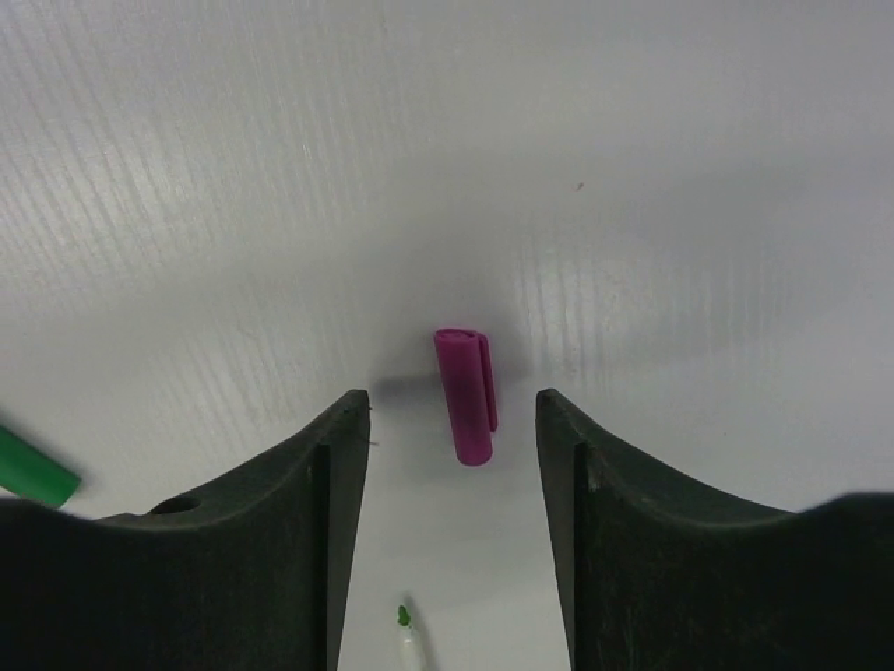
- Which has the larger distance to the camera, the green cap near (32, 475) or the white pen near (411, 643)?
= white pen
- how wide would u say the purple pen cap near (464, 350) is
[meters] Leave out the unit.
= 0.014
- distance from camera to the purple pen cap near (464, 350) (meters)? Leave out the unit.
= 0.146
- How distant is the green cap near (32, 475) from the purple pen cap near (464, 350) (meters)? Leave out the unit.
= 0.123
